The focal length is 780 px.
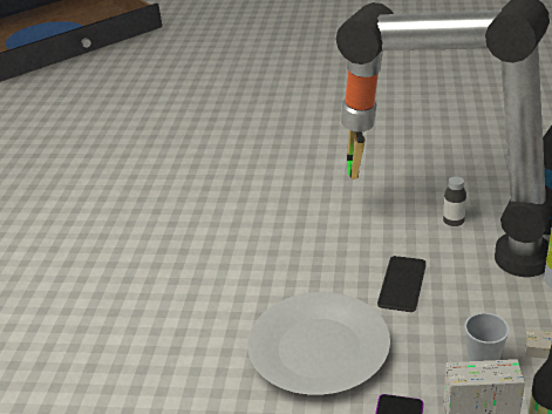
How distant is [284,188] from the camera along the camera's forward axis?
1.747 meters

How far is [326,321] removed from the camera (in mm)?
1383

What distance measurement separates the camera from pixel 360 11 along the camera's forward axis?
1348 millimetres

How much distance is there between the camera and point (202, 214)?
5.545 feet

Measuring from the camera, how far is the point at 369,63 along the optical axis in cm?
136.5

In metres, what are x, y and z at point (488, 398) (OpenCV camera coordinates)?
(0.283, 0.255, 1.035)

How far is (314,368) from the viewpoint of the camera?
1295mm

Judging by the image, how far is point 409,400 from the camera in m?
1.219

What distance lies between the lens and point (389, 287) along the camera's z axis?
1.436 m

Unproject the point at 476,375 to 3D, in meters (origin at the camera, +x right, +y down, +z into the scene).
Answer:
(0.266, 0.224, 1.033)

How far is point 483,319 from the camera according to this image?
49.94 inches
